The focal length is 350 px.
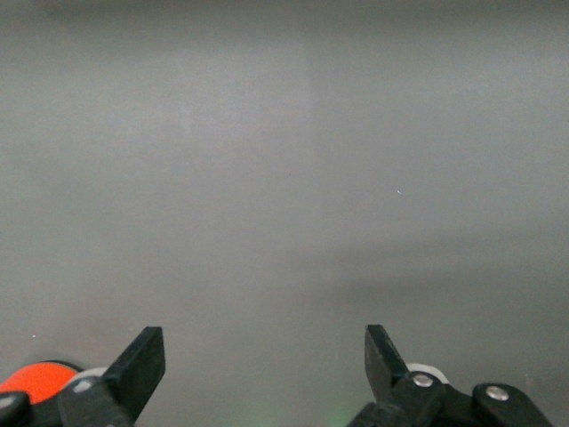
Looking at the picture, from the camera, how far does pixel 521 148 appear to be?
589 millimetres

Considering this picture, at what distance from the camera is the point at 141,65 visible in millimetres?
568

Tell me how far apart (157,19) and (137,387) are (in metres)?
0.60

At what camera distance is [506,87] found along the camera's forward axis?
572mm

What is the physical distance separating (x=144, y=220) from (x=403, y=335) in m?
0.52

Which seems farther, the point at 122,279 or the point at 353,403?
the point at 353,403

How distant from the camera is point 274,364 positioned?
2.158ft

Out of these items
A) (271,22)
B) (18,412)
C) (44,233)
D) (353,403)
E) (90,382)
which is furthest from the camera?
(353,403)

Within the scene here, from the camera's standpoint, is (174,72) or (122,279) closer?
(174,72)

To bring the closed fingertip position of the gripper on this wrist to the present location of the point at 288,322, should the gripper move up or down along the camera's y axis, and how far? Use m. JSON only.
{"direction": "down", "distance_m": 0.134}

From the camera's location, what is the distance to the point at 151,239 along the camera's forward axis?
61.8cm

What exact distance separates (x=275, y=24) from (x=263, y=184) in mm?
261

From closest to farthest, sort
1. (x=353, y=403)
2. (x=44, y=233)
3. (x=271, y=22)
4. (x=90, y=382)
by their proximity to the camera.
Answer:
(x=90, y=382), (x=271, y=22), (x=44, y=233), (x=353, y=403)

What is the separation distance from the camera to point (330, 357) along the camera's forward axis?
2.149ft

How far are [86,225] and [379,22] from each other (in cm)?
61.0

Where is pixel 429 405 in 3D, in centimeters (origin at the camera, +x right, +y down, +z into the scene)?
(4.0, 5.2, 9.5)

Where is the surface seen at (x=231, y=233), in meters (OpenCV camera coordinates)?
(-0.099, 0.029, 0.616)

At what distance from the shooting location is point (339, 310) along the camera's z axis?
0.64 metres

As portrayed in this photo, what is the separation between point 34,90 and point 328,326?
658 mm

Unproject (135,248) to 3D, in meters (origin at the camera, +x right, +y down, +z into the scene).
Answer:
(-0.274, 0.057, 0.621)

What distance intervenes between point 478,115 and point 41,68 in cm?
73.9

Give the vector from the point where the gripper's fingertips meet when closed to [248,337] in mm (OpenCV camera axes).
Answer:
(-63, 164, 484)

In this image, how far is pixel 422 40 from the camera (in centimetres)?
56.1

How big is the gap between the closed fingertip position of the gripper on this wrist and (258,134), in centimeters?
47.0

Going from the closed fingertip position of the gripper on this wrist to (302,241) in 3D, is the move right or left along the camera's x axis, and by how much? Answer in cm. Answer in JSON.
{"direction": "right", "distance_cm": 3.8}

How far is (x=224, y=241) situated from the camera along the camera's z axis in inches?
24.33

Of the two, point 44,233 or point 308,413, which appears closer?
point 44,233
